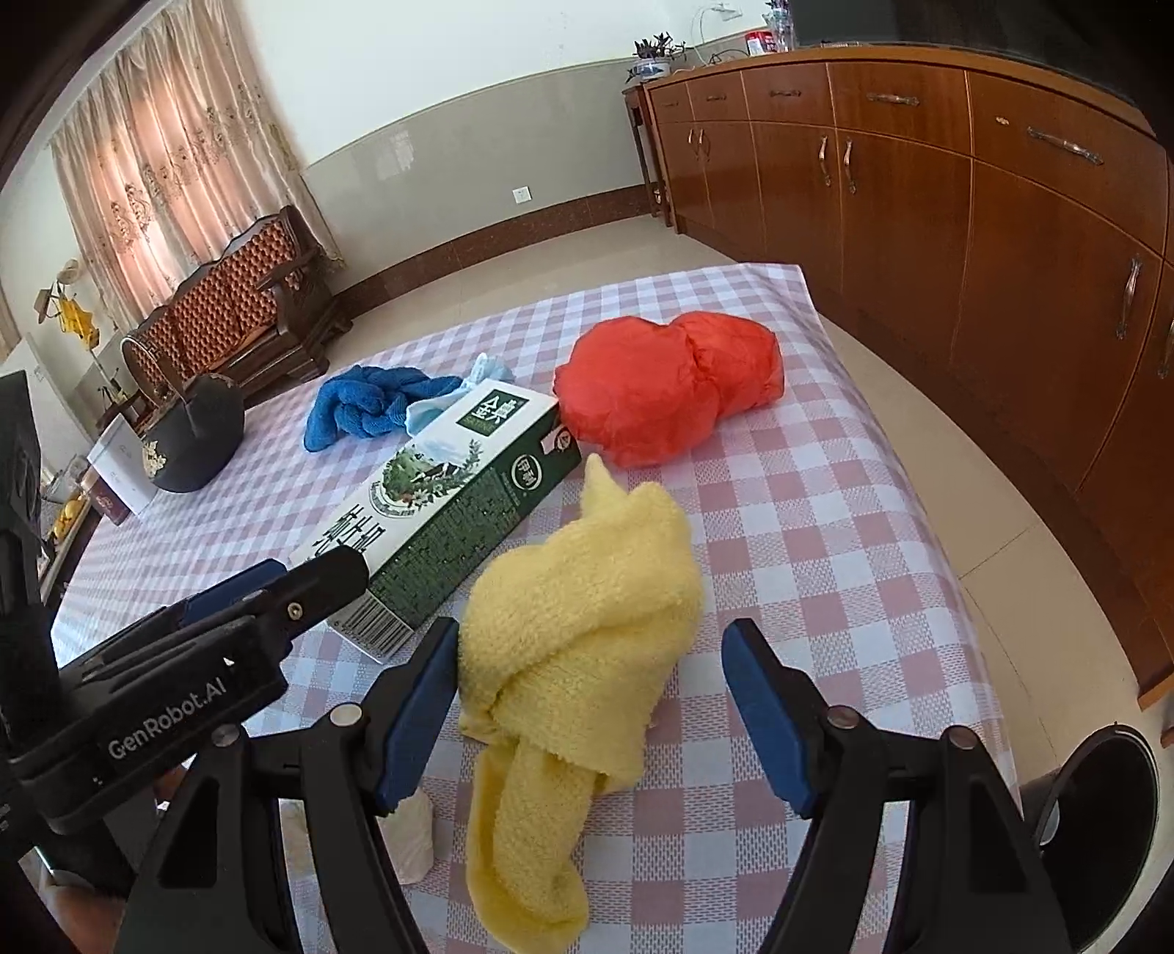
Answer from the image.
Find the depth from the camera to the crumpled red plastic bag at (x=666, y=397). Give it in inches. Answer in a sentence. Looking through the camera, the crumpled red plastic bag at (x=666, y=397) is about 6.7 in away.
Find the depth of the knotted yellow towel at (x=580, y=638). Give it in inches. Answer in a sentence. Looking through the camera, the knotted yellow towel at (x=580, y=638) is about 4.0 in away.
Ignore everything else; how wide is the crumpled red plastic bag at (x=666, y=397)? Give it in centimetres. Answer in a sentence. To fit around the crumpled red plastic bag at (x=666, y=397), the fingers should spread 5.6 cm.
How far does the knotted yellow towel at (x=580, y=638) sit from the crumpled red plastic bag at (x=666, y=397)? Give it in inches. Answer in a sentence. The real-world distance between the crumpled red plastic bag at (x=666, y=397) and the knotted yellow towel at (x=580, y=638) is approximately 4.1 in.
